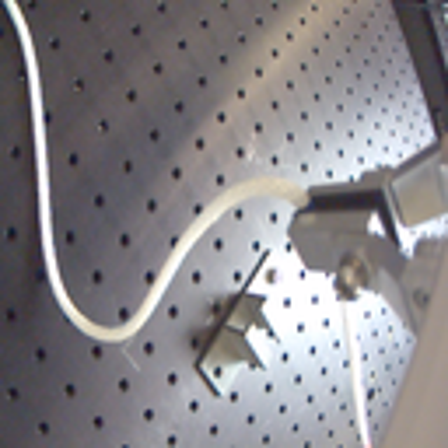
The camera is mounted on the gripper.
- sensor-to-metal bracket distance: 0.24 metres
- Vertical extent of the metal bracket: 0.03 metres
